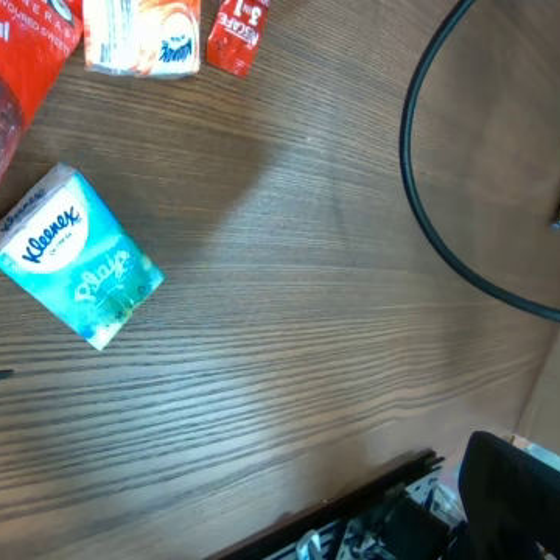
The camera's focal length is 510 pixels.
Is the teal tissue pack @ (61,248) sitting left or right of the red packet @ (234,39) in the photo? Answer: left
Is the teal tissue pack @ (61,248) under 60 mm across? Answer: yes
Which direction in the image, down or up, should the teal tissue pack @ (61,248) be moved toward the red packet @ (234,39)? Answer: up
